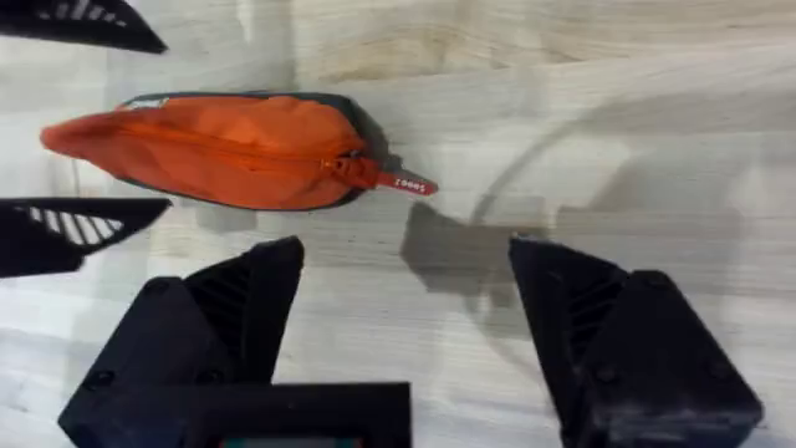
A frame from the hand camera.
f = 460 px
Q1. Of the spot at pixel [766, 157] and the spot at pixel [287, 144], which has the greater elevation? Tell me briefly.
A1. The one that's higher is the spot at pixel [287, 144].

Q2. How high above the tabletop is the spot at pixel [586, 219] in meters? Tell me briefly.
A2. The spot at pixel [586, 219] is 0.000m above the tabletop.

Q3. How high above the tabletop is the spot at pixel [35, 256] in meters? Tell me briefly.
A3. The spot at pixel [35, 256] is 0.148m above the tabletop.

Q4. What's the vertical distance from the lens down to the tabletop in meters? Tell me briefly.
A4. The camera is 0.299m above the tabletop.

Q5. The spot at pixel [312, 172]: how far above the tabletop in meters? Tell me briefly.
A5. The spot at pixel [312, 172] is 0.067m above the tabletop.

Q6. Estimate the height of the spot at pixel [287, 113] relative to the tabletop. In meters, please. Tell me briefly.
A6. Measured up from the tabletop, the spot at pixel [287, 113] is at 0.064m.

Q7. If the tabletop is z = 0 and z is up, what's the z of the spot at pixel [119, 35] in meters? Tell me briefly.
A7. Measured up from the tabletop, the spot at pixel [119, 35] is at 0.097m.

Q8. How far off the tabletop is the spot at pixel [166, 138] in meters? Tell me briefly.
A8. Measured up from the tabletop, the spot at pixel [166, 138] is at 0.094m.

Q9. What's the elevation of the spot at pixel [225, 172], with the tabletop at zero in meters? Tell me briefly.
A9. Measured up from the tabletop, the spot at pixel [225, 172] is at 0.083m.

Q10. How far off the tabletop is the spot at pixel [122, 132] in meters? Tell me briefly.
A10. The spot at pixel [122, 132] is 0.097m above the tabletop.

